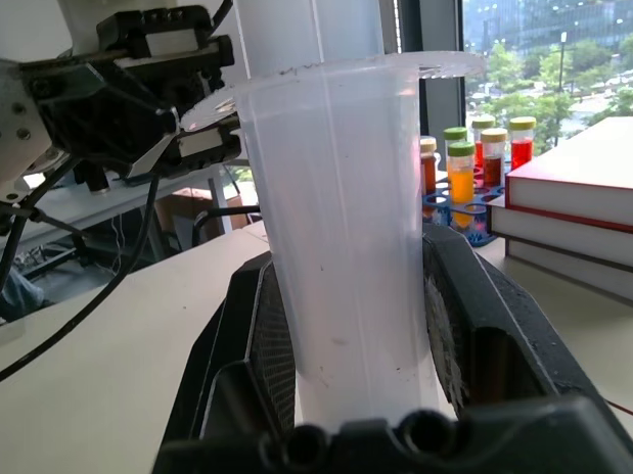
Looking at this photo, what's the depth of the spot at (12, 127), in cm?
Its depth is about 18.0cm.
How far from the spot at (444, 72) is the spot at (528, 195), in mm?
Roughly 358mm.
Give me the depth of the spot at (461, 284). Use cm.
6.6cm from the camera.
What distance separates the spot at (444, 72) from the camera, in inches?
Its depth is about 2.8in.
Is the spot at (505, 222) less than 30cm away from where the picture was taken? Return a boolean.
False
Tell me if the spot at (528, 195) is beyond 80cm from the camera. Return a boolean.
False
